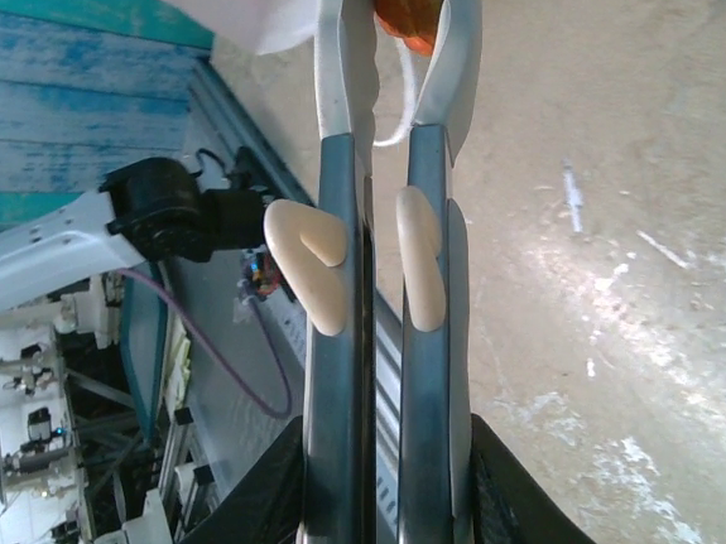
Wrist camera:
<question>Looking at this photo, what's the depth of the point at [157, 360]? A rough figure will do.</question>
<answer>34 inches</answer>
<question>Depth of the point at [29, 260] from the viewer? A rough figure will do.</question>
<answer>16 inches</answer>
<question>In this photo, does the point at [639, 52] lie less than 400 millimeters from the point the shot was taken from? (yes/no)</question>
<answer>yes</answer>
